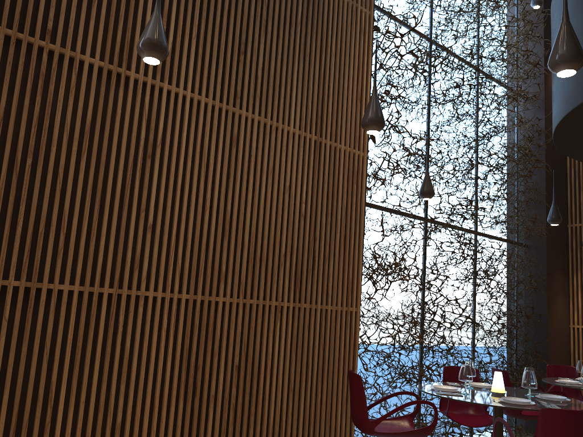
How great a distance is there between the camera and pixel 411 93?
305 inches

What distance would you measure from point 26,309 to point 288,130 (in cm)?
315

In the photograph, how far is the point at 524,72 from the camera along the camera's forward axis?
953 cm

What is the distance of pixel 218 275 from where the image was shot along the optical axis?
16.2 feet

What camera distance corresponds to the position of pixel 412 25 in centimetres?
791

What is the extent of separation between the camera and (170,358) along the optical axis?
449cm

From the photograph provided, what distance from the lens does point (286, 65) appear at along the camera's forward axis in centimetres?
561

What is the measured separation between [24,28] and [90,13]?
1.94 feet

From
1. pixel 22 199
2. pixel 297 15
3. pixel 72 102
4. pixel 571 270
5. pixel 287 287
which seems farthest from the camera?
pixel 571 270

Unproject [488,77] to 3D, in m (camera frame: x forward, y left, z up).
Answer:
(8.77, -3.42, 2.69)

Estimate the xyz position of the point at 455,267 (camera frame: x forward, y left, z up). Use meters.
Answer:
(8.10, -2.64, -0.56)

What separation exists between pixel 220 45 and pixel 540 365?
7.45 metres

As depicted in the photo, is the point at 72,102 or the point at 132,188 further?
the point at 132,188

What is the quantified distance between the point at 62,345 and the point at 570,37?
13.5 ft

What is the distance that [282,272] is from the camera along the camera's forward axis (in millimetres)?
5349

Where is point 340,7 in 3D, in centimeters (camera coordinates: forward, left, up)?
(624, -60, 278)

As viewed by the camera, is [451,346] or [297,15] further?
[451,346]

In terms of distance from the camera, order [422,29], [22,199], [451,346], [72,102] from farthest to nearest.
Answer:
1. [422,29]
2. [451,346]
3. [72,102]
4. [22,199]

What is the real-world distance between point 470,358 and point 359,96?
13.8 feet

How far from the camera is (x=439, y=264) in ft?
25.7

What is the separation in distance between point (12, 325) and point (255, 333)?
7.26 ft

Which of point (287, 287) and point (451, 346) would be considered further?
point (451, 346)

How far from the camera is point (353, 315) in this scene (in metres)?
5.95
